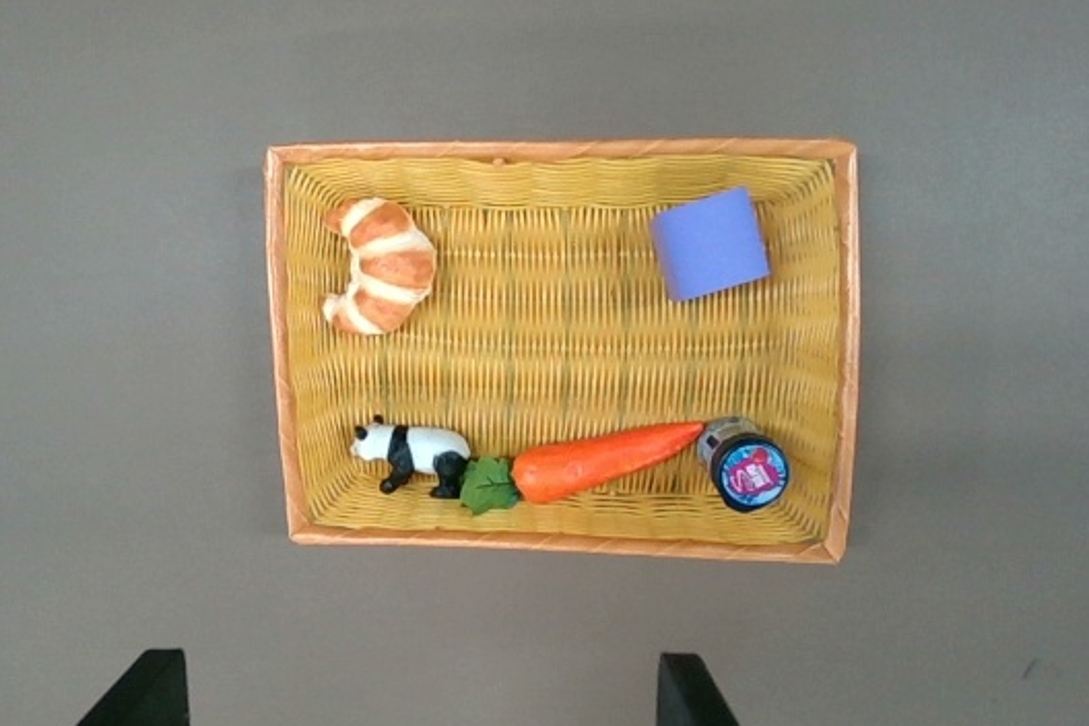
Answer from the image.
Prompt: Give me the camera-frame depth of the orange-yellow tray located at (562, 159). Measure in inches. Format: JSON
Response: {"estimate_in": 21.1}

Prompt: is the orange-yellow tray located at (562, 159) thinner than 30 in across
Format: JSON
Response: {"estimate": true}

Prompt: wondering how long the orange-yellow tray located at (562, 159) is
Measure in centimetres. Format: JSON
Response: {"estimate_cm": 39.9}

